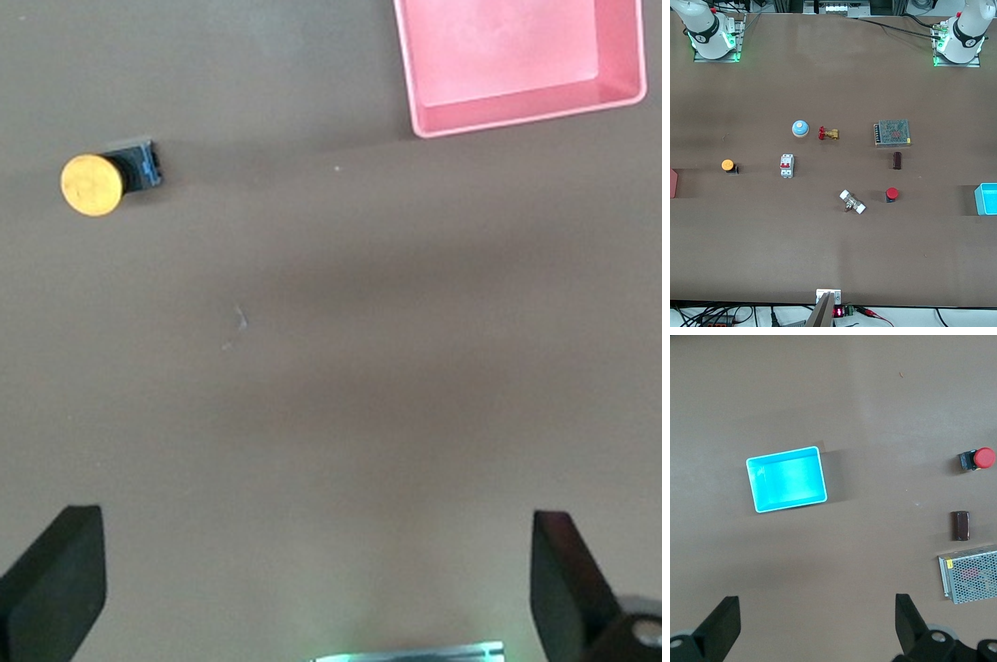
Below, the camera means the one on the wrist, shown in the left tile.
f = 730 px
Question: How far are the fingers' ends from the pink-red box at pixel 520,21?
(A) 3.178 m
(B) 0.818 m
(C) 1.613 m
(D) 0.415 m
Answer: D

